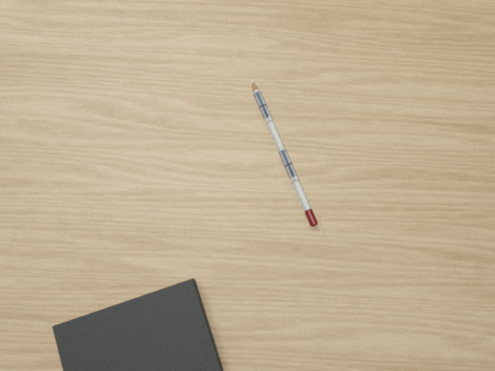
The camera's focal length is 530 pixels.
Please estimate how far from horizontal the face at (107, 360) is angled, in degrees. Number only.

0

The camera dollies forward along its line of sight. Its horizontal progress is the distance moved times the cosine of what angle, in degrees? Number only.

77

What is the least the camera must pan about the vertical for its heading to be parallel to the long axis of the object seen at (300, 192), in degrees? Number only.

23

